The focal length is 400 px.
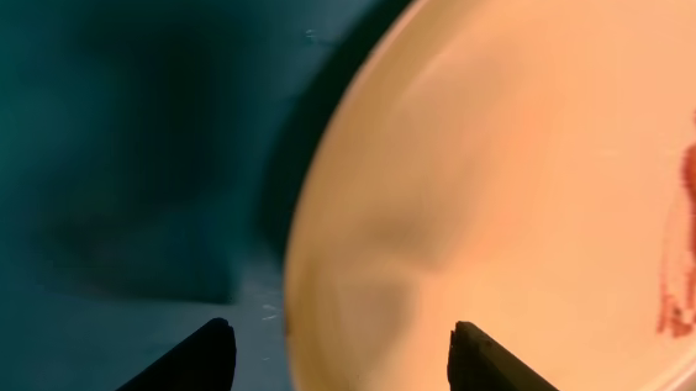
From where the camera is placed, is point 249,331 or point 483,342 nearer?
point 483,342

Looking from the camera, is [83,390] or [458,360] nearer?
[458,360]

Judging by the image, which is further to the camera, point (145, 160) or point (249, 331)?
point (249, 331)

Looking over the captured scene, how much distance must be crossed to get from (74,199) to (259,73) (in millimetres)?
54

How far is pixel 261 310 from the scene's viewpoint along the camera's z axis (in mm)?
115

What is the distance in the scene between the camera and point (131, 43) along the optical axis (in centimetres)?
8.8

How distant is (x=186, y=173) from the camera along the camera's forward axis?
0.325 feet

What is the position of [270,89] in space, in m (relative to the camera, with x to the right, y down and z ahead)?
(-0.019, -0.026, 0.098)

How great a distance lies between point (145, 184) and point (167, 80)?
26mm

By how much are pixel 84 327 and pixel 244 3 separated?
0.305 feet

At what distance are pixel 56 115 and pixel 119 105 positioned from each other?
1.4cm

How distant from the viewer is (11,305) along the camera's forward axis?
9.9cm

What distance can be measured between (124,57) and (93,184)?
0.102 feet

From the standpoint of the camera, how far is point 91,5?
0.275ft

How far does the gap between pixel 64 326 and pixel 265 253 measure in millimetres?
56

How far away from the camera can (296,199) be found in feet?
0.35

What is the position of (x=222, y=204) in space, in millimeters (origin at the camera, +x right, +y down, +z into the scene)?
(-32, 2, 103)

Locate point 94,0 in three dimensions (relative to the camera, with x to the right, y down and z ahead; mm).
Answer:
(-54, -41, 84)

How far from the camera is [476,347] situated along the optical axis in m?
0.08

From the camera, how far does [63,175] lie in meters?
0.09

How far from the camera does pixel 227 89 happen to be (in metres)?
0.10
